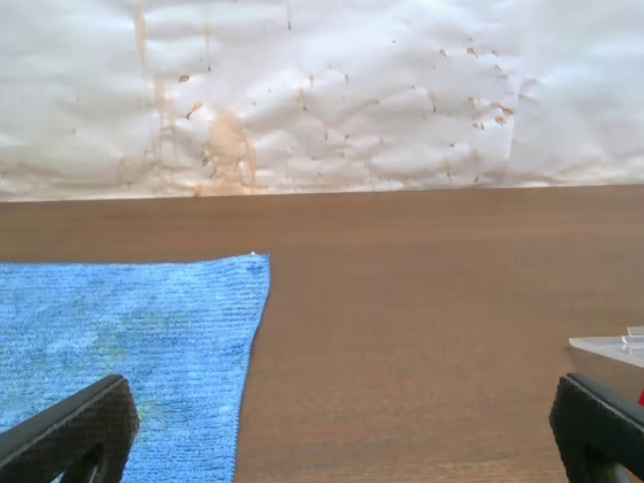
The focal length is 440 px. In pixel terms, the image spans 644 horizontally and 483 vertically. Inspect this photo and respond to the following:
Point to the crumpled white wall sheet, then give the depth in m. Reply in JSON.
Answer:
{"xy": [314, 93], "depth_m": 0.565}

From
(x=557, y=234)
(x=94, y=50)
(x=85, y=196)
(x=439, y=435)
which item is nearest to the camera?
(x=439, y=435)

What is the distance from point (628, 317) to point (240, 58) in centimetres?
50.4

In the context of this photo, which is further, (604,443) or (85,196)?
(85,196)

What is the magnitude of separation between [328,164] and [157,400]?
1.294ft

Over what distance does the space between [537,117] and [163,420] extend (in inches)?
22.56

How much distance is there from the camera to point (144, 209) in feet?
1.927

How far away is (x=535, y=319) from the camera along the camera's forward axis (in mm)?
374

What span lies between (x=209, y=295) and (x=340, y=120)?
302 millimetres

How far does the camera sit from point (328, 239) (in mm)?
506

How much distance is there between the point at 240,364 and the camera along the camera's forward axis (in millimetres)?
334

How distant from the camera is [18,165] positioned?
59.9 cm

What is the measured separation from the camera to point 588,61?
1.814 feet

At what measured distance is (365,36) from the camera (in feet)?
1.757

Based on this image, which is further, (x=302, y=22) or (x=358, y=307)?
(x=302, y=22)

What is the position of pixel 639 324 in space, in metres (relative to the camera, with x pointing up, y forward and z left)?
(-0.071, 0.364, -0.273)

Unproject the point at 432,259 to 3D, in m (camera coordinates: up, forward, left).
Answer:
(-0.019, 0.462, -0.119)

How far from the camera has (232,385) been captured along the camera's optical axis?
31.5 centimetres
